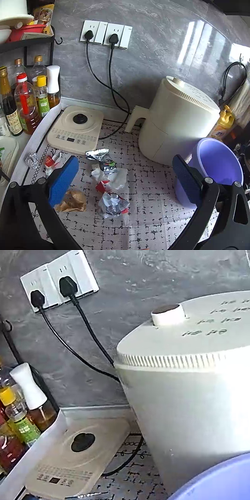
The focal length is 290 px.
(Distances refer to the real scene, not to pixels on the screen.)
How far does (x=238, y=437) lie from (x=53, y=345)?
48.9 centimetres

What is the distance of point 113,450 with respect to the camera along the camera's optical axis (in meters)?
0.538

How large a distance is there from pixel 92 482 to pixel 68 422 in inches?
10.17

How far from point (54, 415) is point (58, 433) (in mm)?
45

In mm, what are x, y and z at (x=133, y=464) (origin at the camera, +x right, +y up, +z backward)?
(14, -166, -517)

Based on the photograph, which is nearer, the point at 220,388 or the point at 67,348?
the point at 220,388

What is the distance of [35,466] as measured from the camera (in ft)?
2.043

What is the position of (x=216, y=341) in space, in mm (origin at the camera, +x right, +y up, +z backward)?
(73, 28, -227)

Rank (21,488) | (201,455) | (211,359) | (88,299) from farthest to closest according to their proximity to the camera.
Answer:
1. (21,488)
2. (88,299)
3. (201,455)
4. (211,359)

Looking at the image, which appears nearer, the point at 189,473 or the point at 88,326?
the point at 189,473

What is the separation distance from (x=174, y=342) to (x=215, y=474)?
0.121m

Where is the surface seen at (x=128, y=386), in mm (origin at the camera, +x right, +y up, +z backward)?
(4, -11, -287)

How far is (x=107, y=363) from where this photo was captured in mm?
581

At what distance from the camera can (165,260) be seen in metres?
0.418

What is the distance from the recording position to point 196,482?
218mm

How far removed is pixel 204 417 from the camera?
0.771 feet

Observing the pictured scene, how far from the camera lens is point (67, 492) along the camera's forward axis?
0.470 metres

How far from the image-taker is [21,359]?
2.301 ft

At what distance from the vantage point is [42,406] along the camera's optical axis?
0.669 meters

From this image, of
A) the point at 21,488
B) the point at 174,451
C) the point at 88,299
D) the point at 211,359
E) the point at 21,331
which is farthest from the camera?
the point at 21,331

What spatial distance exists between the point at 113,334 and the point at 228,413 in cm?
34.9

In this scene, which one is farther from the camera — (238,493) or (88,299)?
(88,299)

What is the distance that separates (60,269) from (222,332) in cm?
36.9
